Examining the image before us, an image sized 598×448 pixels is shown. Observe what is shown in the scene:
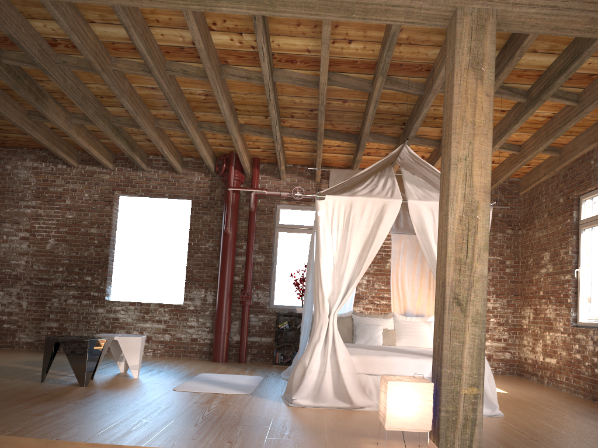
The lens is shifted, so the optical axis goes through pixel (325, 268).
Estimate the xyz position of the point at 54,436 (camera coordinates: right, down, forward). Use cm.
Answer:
(-179, 112, 343)

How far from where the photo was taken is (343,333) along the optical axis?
6986 mm

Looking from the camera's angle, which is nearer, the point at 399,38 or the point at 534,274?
the point at 399,38

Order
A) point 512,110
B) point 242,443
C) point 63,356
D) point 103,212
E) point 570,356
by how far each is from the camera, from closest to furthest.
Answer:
point 242,443, point 512,110, point 570,356, point 63,356, point 103,212

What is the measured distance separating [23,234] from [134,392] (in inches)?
196

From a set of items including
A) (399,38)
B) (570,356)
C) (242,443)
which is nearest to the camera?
(242,443)

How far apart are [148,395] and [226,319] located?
3.25 meters

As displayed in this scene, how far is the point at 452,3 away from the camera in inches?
142

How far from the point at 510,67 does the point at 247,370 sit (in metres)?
5.11

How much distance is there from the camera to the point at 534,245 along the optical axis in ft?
27.1

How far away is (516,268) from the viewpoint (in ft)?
28.8

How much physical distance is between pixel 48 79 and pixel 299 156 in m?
3.66

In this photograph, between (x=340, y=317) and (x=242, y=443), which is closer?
(x=242, y=443)

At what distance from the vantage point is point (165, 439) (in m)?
3.51

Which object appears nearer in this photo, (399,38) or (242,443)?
(242,443)

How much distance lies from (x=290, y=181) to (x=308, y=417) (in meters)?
5.14

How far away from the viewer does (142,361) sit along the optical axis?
25.3 feet

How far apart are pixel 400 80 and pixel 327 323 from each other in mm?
2815

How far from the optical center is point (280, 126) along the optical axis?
23.1ft

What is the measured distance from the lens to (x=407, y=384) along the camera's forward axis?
342 cm

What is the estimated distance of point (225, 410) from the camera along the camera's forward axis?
14.9 ft

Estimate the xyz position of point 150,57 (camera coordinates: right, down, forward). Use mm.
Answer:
(-1728, -2090, 5096)

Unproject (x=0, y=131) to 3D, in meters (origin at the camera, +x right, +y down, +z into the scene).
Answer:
(-5.03, -2.13, 7.99)
